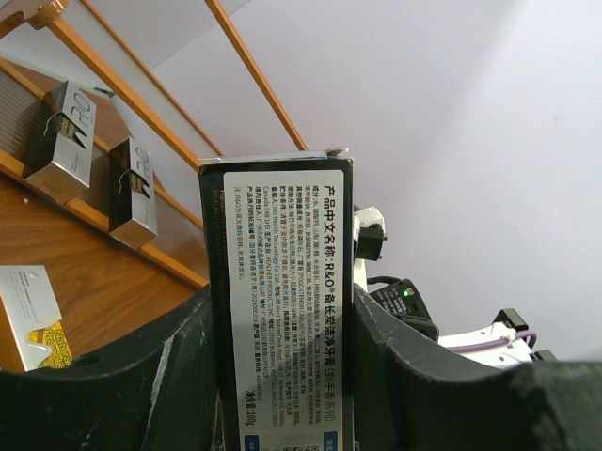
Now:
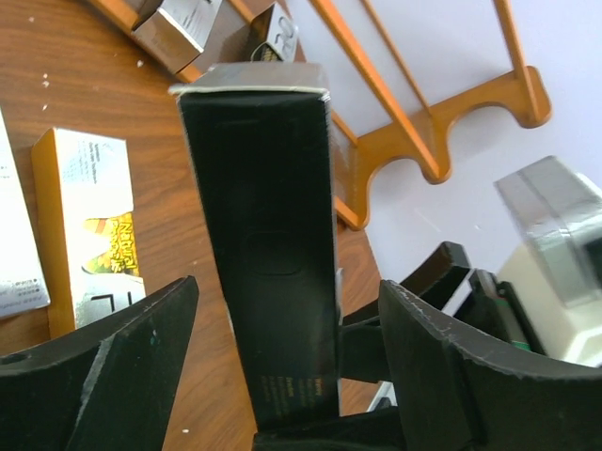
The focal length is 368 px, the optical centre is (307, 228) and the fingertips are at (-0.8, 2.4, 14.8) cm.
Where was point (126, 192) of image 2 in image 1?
[53, 304]
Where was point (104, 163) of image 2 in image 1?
[32, 285]
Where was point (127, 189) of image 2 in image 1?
[53, 301]
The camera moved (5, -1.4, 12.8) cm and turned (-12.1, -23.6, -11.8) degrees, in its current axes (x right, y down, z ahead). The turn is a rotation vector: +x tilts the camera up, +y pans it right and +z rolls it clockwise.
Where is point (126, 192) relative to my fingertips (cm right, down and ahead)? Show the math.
Match in image 1: (53, 304)
Lens distortion: small
Without the rotation = (53, 304) rotated by (12.1, 23.6, 11.8) degrees = (235, 189)
Shift in x = 235 - 126 = 109 px
Pixels from centre = 235 - 307 = -72 px
Depth = (focal length * move right - pixels from centre * move ahead) / shift = (368 * 5 - (-72) * 12.8) / 109 = (1840 - (-921.6)) / 109 = 2761.6 / 109 = 25.3 cm
Right of the camera = (x - centre x) * depth / focal length = (126 - 307) * 25.3 / 368 = -12.4 cm
Down from the camera = (y - centre y) * depth / focal length = (192 - 228) * 25.3 / 368 = -2.5 cm
Offset = (right, down, depth) - fingertips = (-12.4, -2.5, 25.3) - (-0.8, 2.4, 14.8) = (-11.6, -4.9, 10.5) cm
If I closed now, would that point be between the fingertips? no
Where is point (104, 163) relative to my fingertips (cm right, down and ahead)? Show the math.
Match in image 1: (32, 285)
Lens distortion: small
Without the rotation = (32, 285) rotated by (12.1, 23.6, 11.8) degrees = (223, 170)
Shift in x = 223 - 104 = 119 px
Pixels from centre = 223 - 307 = -84 px
Depth = (focal length * move right - pixels from centre * move ahead) / shift = (368 * 5 - (-84) * 12.8) / 119 = (1840 - (-1075.2)) / 119 = 2915.2 / 119 = 24.5 cm
Right of the camera = (x - centre x) * depth / focal length = (104 - 307) * 24.5 / 368 = -13.5 cm
Down from the camera = (y - centre y) * depth / focal length = (163 - 228) * 24.5 / 368 = -4.3 cm
Offset = (right, down, depth) - fingertips = (-13.5, -4.3, 24.5) - (-0.8, 2.4, 14.8) = (-12.7, -6.7, 9.7) cm
If I closed now, would that point be between the fingertips? no
